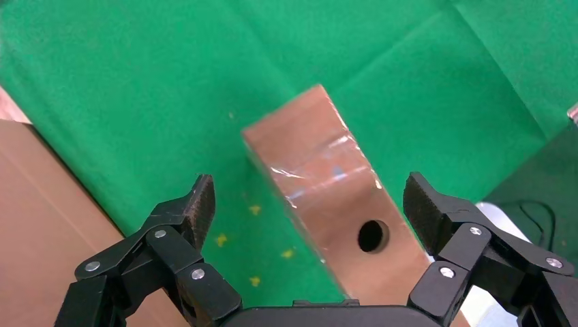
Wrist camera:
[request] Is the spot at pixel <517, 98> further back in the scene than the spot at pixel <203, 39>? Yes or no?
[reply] Yes
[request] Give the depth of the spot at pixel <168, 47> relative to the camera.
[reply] Roughly 35.8 cm
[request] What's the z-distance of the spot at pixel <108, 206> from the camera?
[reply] Roughly 35.7 cm
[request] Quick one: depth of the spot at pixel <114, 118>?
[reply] Roughly 35.3 cm
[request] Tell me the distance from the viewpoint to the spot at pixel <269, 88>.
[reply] Roughly 38.4 cm
